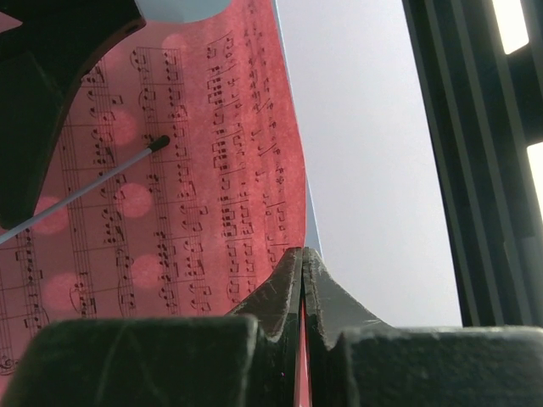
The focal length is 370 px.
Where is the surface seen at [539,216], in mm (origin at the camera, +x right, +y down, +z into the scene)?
(1043, 51, 1336)

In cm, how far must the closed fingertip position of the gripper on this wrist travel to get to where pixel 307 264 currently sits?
3.1

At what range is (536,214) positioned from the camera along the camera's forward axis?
1347 mm

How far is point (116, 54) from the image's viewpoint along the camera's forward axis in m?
0.218

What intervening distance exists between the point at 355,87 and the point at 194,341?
0.777m

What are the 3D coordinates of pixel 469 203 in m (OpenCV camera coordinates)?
(0.945, 0.002, 1.673)

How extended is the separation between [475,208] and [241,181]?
1.694 m

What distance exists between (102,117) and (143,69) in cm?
3.7

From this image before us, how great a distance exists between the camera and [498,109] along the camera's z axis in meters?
1.497

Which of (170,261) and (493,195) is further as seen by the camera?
(493,195)

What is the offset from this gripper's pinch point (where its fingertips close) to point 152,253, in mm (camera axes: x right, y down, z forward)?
(-82, 1, 78)

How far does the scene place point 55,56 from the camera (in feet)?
0.563

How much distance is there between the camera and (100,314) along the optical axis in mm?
217

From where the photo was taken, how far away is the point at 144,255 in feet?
0.736

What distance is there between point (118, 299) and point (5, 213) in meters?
0.073

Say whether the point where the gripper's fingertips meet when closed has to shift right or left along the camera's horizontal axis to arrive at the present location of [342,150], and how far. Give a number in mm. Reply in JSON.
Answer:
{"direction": "right", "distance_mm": 131}

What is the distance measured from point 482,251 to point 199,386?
1.868 m

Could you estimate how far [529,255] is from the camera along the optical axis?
4.717ft

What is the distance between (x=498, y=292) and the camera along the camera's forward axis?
157.9 centimetres

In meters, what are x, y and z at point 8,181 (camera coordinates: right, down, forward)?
(-0.120, -0.010, 0.180)

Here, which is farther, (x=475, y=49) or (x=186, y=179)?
(x=475, y=49)

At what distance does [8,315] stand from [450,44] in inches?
77.70

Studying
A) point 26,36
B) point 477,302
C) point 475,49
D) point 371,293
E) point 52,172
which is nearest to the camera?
point 26,36

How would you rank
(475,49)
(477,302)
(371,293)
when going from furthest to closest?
1. (477,302)
2. (475,49)
3. (371,293)

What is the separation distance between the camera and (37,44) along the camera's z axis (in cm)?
17.0

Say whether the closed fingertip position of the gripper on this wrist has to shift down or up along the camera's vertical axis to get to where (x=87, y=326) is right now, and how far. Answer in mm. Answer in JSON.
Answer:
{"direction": "up", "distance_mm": 17}

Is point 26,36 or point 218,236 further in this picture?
point 218,236
